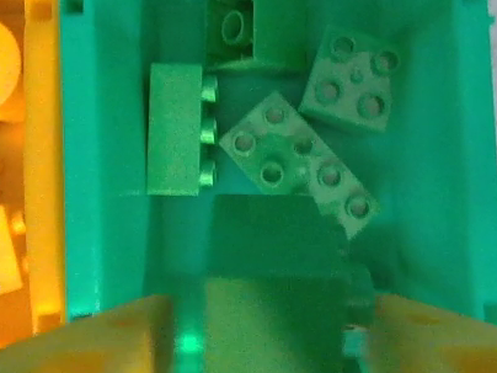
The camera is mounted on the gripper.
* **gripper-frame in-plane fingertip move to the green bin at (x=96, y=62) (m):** left: 0.049, then up: 0.032
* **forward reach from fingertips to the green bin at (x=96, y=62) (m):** 0.062
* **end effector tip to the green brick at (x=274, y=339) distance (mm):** 18
